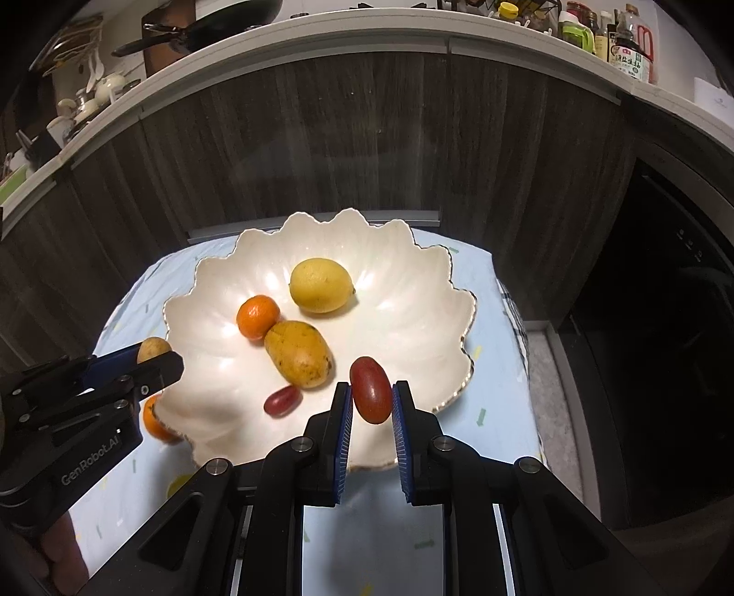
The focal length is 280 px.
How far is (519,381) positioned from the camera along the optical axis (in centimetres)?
22.3

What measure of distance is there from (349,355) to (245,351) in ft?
0.356

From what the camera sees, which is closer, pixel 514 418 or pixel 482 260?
pixel 514 418

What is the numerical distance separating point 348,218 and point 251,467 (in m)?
0.286

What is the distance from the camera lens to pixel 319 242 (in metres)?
0.316

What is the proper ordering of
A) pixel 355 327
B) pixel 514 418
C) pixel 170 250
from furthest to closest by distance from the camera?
pixel 170 250 → pixel 355 327 → pixel 514 418

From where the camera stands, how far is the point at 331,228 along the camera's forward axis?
0.313 meters

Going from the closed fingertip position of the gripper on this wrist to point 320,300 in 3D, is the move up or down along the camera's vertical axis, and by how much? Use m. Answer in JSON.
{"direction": "up", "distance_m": 0.051}

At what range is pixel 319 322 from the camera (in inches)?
11.29

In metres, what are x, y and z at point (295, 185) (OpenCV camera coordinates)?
(-0.145, -0.250, 0.488)

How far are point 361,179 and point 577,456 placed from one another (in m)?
0.877

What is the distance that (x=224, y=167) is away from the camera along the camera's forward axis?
0.446 m

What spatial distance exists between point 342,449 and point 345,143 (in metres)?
0.485

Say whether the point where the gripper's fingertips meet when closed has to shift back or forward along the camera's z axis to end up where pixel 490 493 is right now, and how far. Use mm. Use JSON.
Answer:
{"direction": "back", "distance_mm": 78}

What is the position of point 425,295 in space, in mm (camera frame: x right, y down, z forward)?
(51, -20, 259)

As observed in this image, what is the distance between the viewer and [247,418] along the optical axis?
21.9cm

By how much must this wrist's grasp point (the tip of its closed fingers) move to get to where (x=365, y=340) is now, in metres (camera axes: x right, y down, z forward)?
(-0.006, -0.013, 0.141)

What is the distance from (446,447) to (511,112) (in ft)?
1.696

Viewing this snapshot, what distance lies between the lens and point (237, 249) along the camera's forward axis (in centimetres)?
29.5

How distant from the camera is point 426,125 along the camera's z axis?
1.275 ft

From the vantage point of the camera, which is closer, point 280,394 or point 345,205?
point 280,394

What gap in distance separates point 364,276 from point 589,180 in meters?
0.526

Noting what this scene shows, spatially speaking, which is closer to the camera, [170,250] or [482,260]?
[482,260]

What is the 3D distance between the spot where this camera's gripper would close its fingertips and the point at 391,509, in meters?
0.115

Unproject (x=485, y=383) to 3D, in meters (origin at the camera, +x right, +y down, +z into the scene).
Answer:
(0.100, 0.060, 0.229)

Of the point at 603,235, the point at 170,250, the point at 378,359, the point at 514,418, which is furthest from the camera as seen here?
the point at 170,250

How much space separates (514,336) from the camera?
0.842 feet
